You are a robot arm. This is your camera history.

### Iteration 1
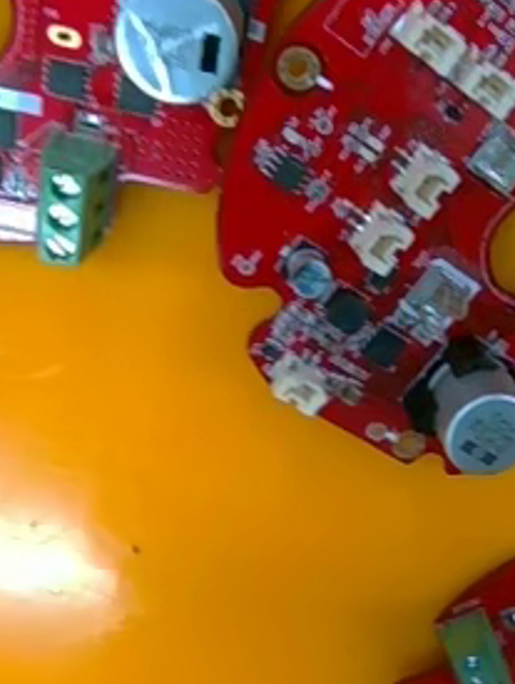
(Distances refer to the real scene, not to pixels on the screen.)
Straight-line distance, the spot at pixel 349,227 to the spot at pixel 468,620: 8.7 centimeters.

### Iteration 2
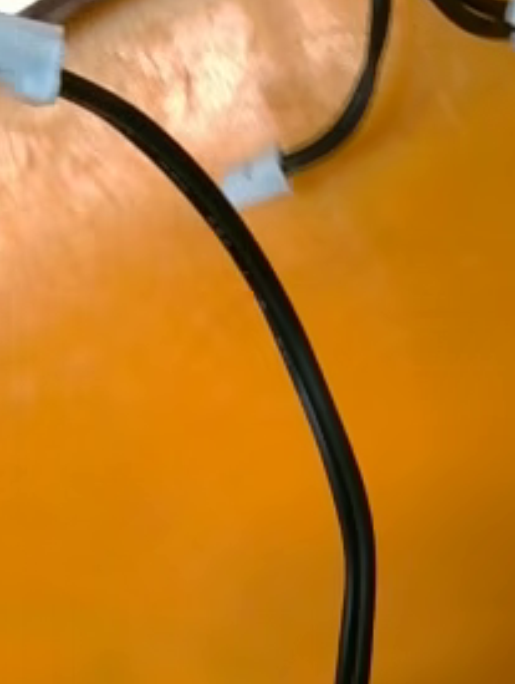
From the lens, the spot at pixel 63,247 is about 14.2 centimeters away.

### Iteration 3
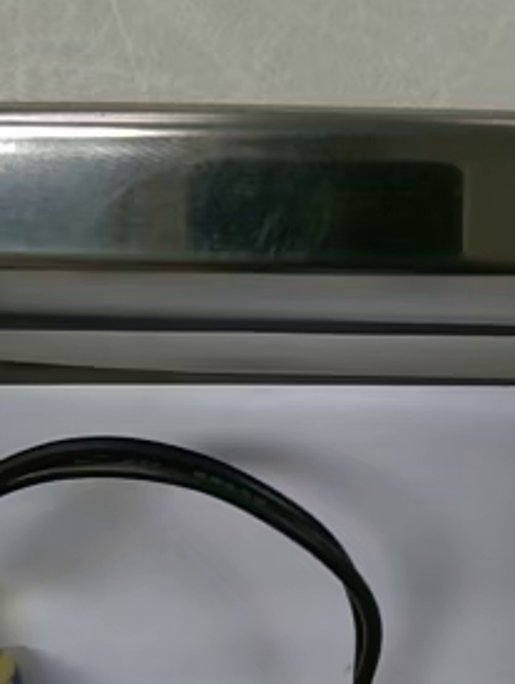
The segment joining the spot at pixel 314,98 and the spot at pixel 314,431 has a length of 3.5 centimeters.
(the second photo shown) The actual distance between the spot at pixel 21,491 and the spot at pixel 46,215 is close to 4.3 centimeters.
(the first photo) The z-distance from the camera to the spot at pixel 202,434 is 18.1 centimeters.
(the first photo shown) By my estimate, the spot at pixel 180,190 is 16.4 centimeters from the camera.
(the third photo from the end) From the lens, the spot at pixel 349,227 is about 15.4 centimeters away.
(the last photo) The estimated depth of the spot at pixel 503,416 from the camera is 10.3 centimeters.
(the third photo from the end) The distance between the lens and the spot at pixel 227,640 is 20.0 centimeters.
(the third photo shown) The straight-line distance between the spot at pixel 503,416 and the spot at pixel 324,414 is 1.9 centimeters.
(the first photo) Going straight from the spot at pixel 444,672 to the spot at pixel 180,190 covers 11.3 centimeters.
